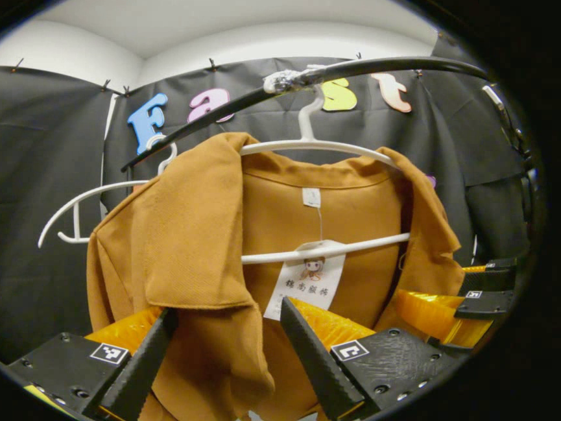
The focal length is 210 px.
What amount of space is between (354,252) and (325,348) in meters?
0.10

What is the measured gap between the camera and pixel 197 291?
87 mm

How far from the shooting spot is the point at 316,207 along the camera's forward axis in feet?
0.51

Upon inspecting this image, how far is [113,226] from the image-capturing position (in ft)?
0.34

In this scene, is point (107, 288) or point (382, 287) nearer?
point (107, 288)

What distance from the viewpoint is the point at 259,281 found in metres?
0.15

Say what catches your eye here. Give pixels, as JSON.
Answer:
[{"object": "white hanger", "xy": [327, 146]}]

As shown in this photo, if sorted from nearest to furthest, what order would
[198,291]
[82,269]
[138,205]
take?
[198,291], [138,205], [82,269]

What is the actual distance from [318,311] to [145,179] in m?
0.88

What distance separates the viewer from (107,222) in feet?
0.34

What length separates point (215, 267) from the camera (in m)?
0.09

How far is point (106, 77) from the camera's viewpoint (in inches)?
36.17

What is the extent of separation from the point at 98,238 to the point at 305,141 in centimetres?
16.4

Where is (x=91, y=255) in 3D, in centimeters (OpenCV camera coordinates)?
(-12.6, 3.6, 9.7)

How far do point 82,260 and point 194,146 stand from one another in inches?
28.55

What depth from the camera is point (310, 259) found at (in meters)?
0.15

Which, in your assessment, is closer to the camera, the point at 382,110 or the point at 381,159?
the point at 381,159

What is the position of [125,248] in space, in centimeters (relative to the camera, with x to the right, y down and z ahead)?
(-9.7, 2.8, 10.5)
